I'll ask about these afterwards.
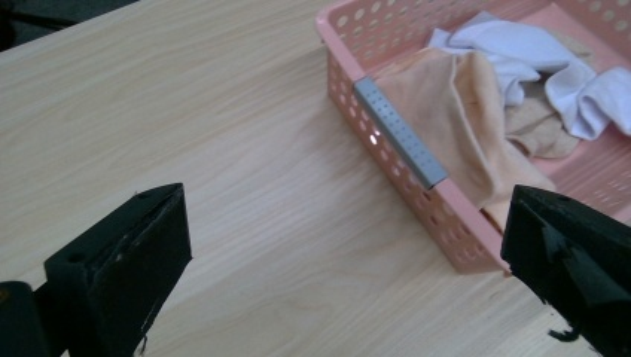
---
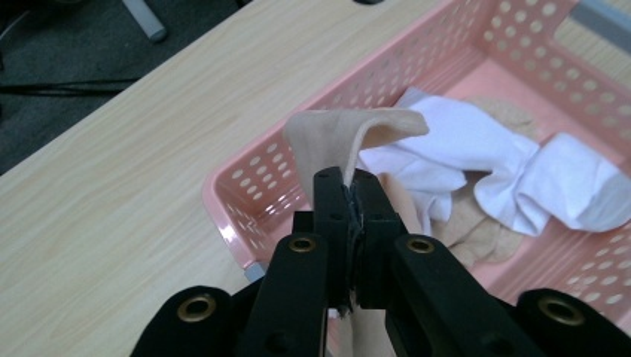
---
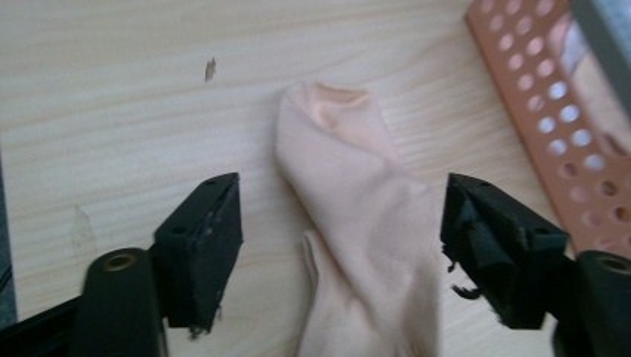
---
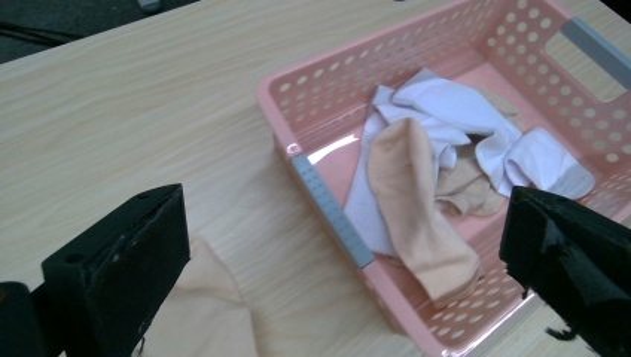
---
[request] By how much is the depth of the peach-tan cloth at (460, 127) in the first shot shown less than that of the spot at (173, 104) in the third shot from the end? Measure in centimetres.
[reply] 12.0 centimetres
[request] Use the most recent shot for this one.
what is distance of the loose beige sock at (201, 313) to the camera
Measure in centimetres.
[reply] 23.9 centimetres
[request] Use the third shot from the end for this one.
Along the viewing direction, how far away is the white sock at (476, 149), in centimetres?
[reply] 25.2 centimetres
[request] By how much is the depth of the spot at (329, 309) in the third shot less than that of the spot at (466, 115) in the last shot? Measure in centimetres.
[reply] 13.4 centimetres
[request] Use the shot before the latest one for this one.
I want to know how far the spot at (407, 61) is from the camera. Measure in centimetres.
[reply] 22.1 centimetres
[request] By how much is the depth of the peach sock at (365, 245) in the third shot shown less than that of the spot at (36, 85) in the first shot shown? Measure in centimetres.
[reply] 13.0 centimetres
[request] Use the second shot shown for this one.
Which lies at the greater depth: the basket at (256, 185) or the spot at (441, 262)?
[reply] The basket at (256, 185)
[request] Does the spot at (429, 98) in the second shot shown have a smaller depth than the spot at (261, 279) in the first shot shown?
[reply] No
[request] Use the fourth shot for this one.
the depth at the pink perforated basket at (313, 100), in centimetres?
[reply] 27.9 centimetres
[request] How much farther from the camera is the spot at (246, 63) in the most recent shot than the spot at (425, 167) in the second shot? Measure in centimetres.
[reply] 9.9 centimetres
